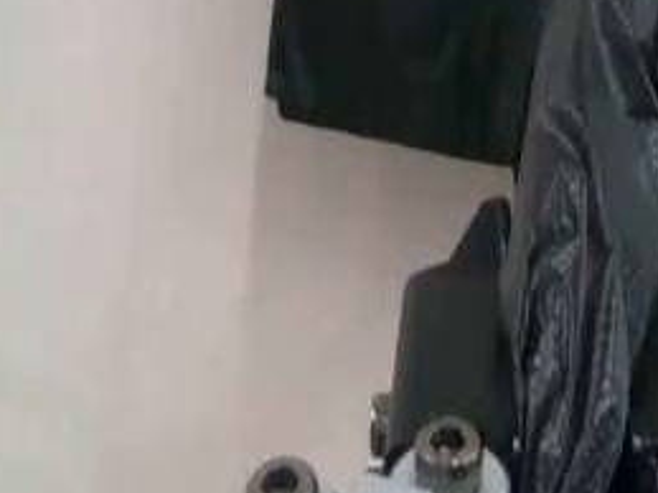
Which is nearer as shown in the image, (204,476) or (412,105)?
(412,105)

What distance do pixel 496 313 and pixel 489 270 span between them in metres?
0.011

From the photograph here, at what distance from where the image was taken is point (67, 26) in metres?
0.432

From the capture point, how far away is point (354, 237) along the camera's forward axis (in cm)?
47.0

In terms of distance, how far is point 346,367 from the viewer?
1.592 feet

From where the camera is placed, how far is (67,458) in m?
0.482

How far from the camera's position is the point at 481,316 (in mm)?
114

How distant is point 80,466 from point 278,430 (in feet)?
0.358

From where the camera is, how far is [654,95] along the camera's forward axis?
0.379 ft

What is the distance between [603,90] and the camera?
11.5 cm

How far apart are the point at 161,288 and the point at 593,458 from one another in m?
0.390

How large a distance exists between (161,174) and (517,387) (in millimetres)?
369

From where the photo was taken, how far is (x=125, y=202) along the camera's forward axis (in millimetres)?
455

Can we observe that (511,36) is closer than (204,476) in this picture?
Yes

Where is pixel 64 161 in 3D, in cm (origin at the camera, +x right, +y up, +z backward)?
(-13.2, 3.3, -44.8)

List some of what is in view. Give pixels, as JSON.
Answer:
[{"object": "bag", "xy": [583, 273]}]

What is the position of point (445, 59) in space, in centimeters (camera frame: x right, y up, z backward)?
(5.7, 6.7, -39.0)
